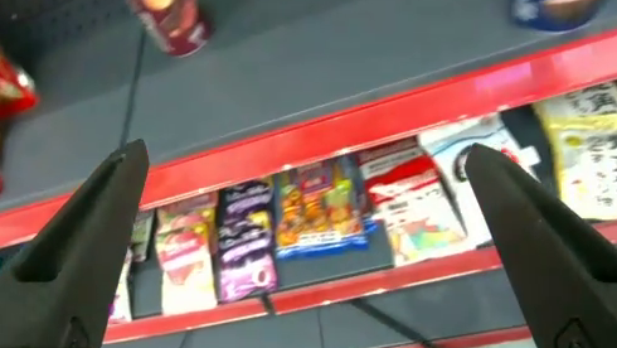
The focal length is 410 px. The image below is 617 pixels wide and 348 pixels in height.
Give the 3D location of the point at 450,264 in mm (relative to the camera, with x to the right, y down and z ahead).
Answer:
(227, 146, 682)

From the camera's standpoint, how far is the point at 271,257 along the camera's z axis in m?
0.740

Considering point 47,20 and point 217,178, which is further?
point 47,20

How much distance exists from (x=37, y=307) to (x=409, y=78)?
33.3 cm

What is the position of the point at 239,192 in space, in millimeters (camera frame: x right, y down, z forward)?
(-141, 39, 833)

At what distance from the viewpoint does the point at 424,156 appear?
0.732 meters

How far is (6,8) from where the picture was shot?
0.561m

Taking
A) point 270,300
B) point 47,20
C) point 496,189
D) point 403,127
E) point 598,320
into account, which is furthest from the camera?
point 270,300

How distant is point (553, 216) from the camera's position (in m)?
0.098

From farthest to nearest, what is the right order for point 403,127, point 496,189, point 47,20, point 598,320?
1. point 47,20
2. point 403,127
3. point 496,189
4. point 598,320

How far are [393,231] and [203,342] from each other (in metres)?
0.689

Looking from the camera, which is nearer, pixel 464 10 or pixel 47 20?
pixel 464 10

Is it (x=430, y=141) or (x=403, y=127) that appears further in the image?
(x=430, y=141)

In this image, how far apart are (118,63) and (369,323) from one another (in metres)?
0.815

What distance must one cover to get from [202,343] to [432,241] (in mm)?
735

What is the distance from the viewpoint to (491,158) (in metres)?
0.120

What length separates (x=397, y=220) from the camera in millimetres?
700

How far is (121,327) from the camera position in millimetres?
790

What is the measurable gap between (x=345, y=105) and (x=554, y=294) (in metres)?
0.285

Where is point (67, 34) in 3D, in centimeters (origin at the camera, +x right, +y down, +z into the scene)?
(-36.7, -21.2, 60.0)

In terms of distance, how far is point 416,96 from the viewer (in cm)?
35.0

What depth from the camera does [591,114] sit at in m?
0.716

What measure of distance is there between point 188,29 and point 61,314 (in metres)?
0.438
